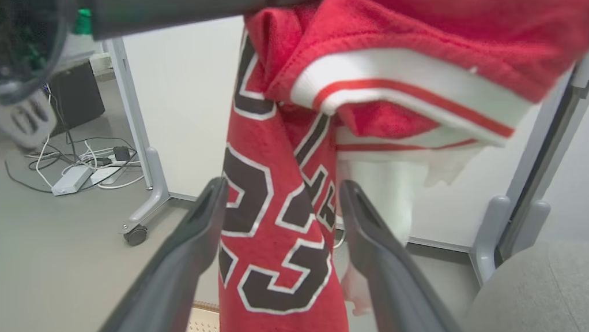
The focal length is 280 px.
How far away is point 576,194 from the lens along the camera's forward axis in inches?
23.04

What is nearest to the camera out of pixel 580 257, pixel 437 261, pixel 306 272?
pixel 306 272

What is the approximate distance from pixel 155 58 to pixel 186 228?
778mm

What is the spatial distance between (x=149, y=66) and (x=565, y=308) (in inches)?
35.75

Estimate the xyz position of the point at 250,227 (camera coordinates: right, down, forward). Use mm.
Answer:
(-18, 26, 117)

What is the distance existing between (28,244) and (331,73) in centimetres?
115.6

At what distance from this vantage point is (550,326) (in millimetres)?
289

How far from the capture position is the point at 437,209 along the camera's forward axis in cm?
69.3

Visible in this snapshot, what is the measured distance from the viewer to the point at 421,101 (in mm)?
87

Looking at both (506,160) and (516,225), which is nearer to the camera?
(506,160)

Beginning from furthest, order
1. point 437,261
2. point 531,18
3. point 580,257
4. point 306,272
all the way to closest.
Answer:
1. point 437,261
2. point 580,257
3. point 306,272
4. point 531,18

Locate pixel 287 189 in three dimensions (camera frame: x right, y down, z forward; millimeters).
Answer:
(-3, 9, 114)

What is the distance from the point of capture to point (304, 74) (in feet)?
0.299

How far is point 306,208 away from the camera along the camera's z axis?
0.117 m

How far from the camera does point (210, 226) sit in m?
0.080

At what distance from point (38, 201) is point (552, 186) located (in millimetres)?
1600

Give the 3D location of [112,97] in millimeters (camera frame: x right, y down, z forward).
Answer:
(-1492, -559, 2240)

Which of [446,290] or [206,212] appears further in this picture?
[446,290]

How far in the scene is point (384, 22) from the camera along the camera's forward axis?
85 mm

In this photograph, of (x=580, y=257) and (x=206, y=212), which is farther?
(x=580, y=257)

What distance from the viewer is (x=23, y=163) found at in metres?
1.304

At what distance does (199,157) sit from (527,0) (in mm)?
839

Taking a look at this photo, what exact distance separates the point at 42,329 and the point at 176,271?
2.716 feet
